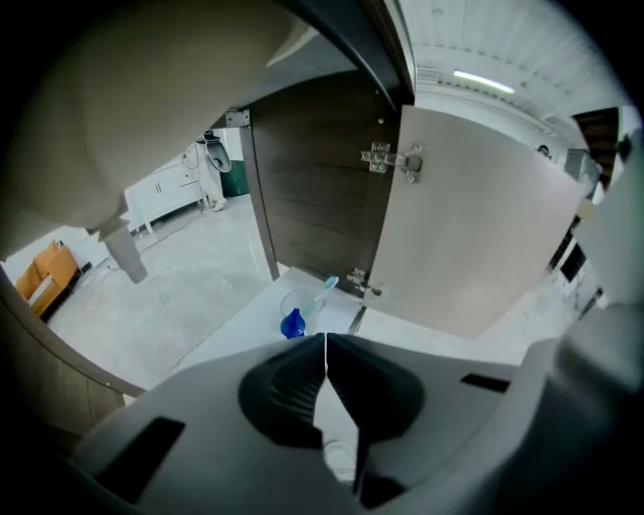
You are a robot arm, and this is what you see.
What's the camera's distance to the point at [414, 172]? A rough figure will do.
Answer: I'd estimate 19 cm.
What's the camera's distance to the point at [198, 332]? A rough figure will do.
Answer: I'd estimate 52 cm.
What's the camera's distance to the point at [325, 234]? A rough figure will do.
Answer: I'd estimate 39 cm.
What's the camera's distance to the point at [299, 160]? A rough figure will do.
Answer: I'd estimate 31 cm.
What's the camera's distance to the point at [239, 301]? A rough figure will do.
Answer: I'd estimate 67 cm.
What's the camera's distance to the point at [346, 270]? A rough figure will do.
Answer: I'd estimate 41 cm.
